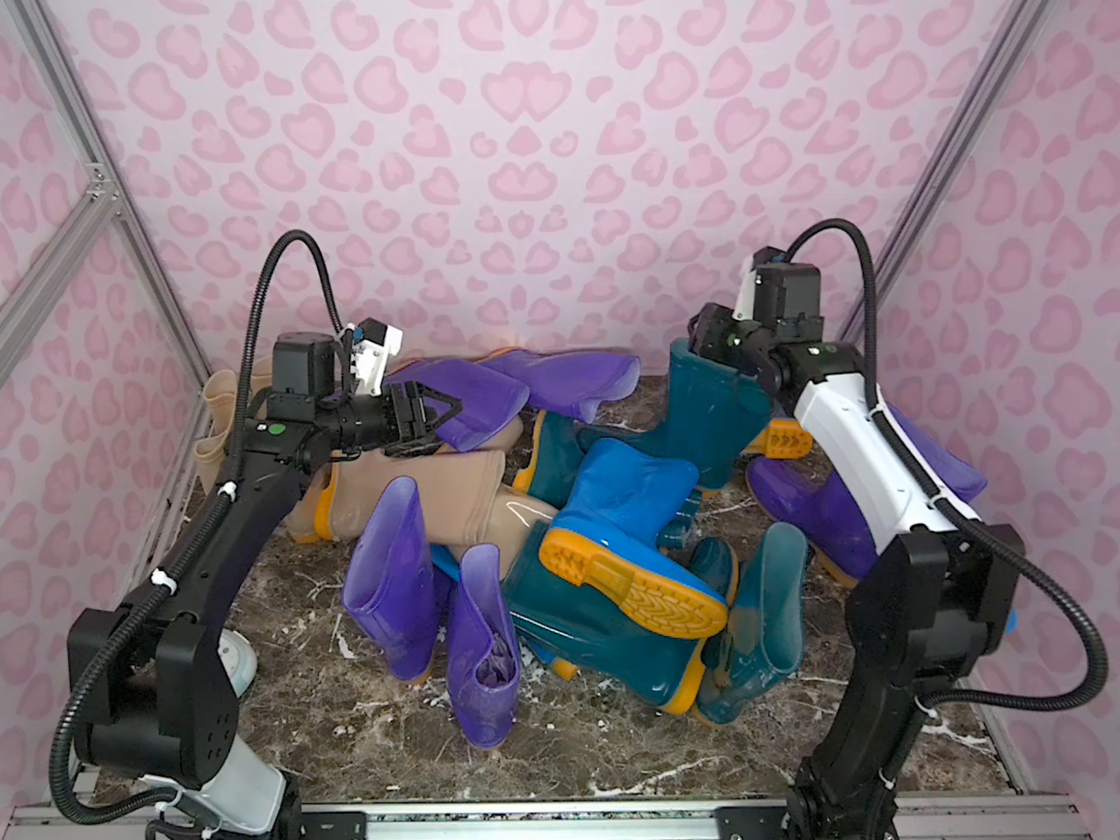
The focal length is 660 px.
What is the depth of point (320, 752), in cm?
82.3
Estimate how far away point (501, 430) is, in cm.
102.6
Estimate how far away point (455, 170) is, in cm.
97.7
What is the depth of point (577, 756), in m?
0.815
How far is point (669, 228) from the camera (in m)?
1.048
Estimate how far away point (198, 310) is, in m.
1.163
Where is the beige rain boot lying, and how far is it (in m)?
(466, 499), 0.944 m
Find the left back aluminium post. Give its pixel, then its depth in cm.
(155, 284), 107.4 cm
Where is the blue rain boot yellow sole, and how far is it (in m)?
(616, 496), 0.924 m
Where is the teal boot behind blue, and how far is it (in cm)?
(556, 447), 104.3 cm
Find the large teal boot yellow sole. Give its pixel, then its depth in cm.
(657, 662), 81.7 cm
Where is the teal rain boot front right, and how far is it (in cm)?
(768, 604), 65.3 cm
